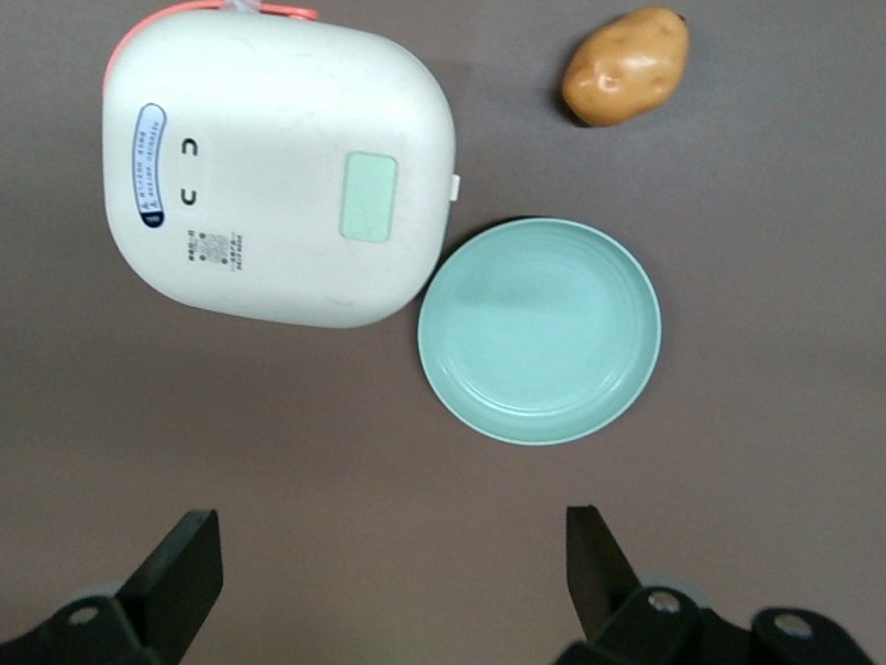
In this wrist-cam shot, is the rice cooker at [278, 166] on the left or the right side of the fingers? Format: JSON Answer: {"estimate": "left"}
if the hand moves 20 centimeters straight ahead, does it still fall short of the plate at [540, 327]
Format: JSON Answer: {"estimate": true}
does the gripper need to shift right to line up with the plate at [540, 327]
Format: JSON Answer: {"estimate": true}
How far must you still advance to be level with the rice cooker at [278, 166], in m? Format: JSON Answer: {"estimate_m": 0.154}
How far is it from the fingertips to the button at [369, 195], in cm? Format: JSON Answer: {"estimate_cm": 18.0}
